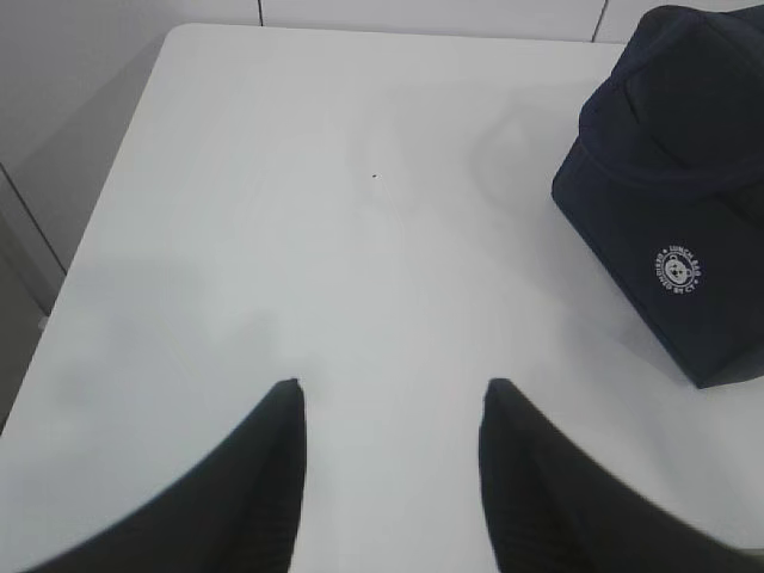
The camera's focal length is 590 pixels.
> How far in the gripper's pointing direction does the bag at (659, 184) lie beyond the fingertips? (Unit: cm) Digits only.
24.3
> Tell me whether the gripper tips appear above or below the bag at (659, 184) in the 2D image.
below
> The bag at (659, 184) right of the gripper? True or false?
true
